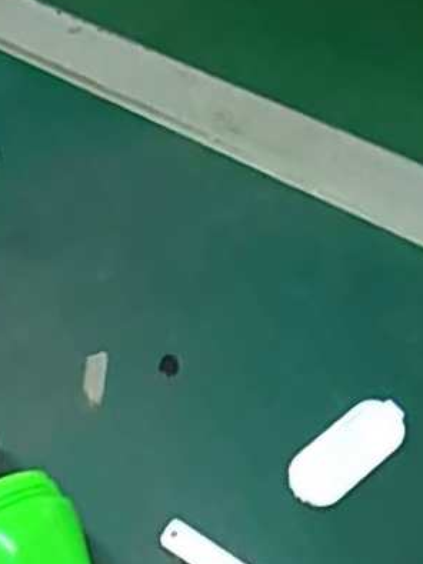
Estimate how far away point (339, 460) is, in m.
0.323
